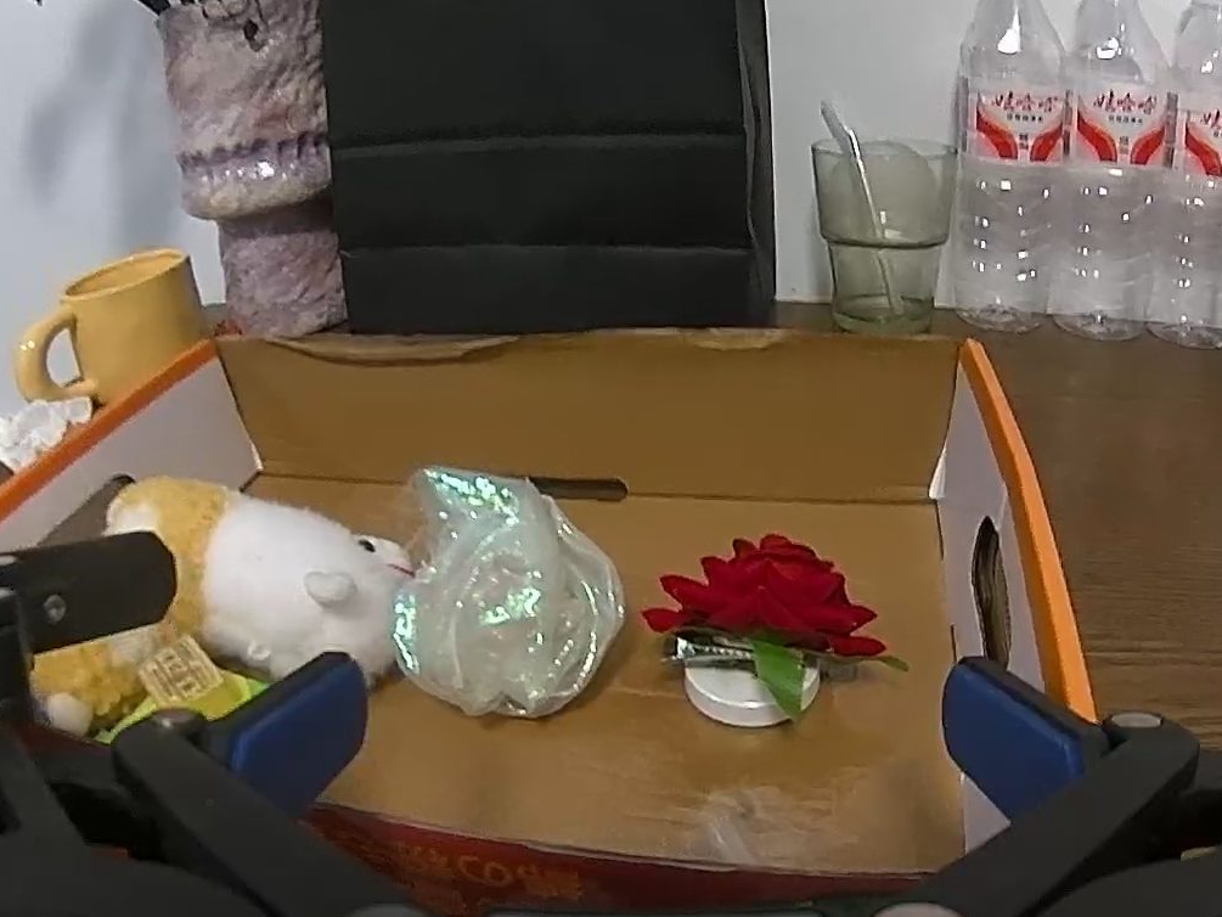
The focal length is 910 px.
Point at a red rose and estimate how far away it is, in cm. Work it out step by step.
Position in the image: (780, 590)
Edges: (764, 638), (778, 535)
Size in pixels = √((778 − 764)² + (638 − 535)²) = 104 px
Actual size ≈ 2.9 cm
Depth = focal length × actual size / size in pixels = 910 × 2.9 / 104 = 25.4 cm
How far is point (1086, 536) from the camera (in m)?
0.326
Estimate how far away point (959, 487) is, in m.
0.304
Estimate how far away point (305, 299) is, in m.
0.580
